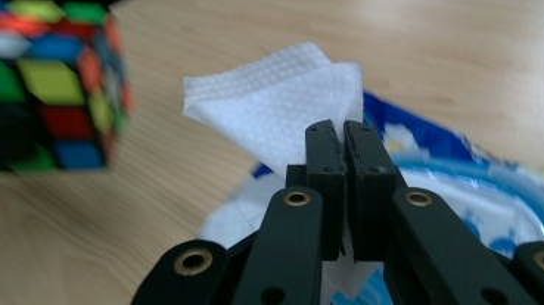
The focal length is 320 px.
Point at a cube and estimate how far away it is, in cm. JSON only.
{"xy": [65, 100], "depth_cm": 12.2}
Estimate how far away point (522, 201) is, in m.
0.16
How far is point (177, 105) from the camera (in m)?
0.27
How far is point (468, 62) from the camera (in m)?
0.27
